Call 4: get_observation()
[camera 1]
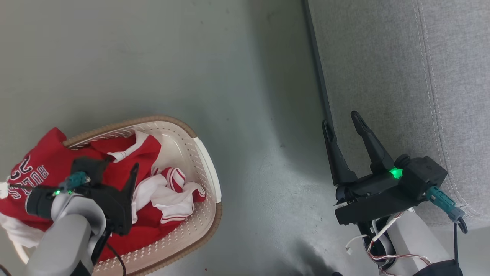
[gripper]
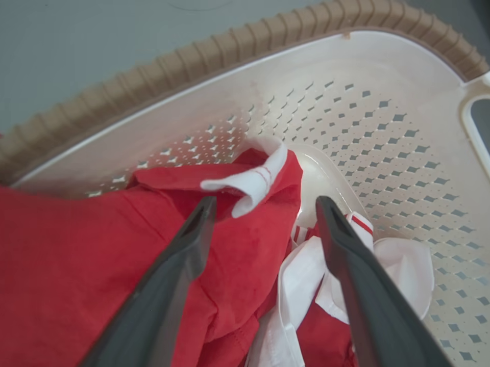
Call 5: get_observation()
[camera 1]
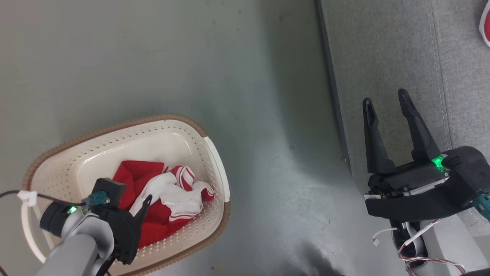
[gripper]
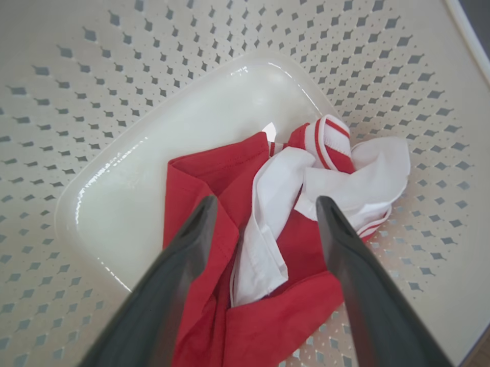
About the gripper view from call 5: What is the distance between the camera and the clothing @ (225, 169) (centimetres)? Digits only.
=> 20.1
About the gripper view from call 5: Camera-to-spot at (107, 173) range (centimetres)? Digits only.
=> 21.0
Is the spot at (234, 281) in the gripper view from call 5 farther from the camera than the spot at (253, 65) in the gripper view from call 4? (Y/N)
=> Y
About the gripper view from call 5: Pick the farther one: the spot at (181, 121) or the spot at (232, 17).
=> spot at (181, 121)
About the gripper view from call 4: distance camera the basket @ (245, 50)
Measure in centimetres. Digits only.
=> 10.2
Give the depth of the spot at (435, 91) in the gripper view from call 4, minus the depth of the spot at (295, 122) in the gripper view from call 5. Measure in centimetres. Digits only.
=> -10.2
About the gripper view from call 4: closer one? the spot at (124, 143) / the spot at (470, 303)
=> spot at (124, 143)
